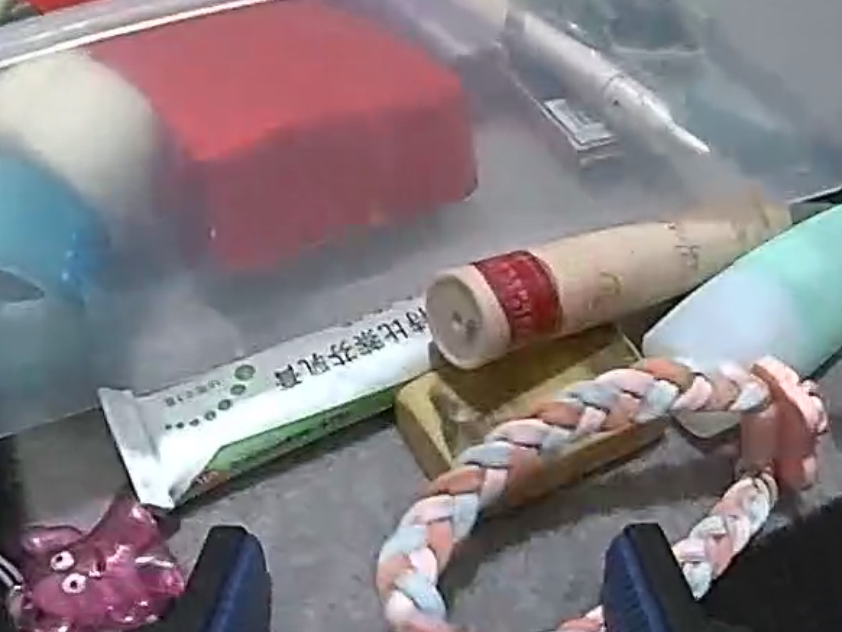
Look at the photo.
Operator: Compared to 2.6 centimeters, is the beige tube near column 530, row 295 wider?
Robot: nope
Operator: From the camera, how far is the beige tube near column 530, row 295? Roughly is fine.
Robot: Somewhere near 5 inches.
